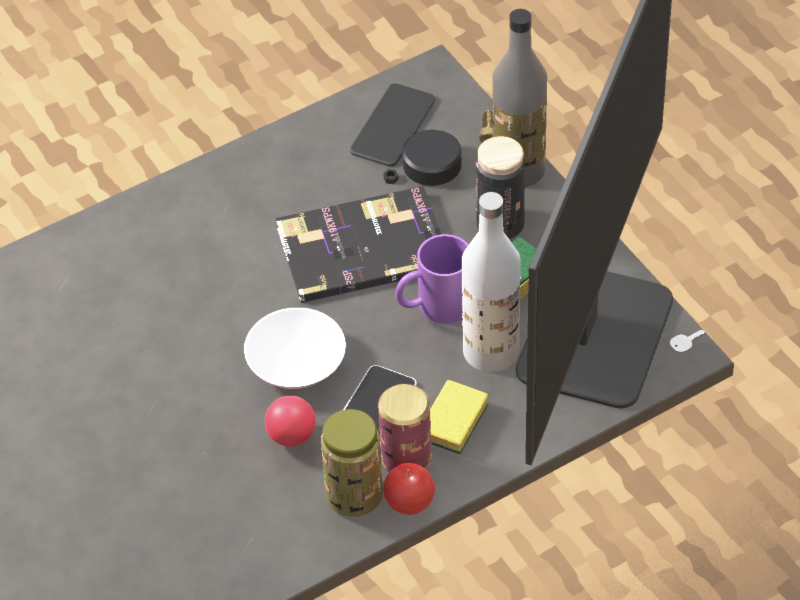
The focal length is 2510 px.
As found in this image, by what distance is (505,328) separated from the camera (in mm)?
3314

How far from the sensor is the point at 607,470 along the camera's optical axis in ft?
14.065

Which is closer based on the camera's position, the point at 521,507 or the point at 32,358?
the point at 32,358

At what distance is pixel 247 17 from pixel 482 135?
1492mm

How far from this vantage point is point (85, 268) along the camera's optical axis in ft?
11.533

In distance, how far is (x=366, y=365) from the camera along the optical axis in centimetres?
339.1

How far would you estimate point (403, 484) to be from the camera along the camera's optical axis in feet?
10.469

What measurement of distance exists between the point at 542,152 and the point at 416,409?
54.0cm

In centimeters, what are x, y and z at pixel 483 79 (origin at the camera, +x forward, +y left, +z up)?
(489.2, -16.2, 42.9)

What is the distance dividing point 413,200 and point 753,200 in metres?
1.284

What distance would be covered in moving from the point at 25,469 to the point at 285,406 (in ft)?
1.160

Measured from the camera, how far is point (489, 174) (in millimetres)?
3425

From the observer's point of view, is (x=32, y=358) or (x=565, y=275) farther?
(x=32, y=358)

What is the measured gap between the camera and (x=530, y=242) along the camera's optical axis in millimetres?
3523

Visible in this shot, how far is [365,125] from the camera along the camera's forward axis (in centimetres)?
366.5

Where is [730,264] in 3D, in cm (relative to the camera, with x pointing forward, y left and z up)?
(457.3, -60.1, 6.5)
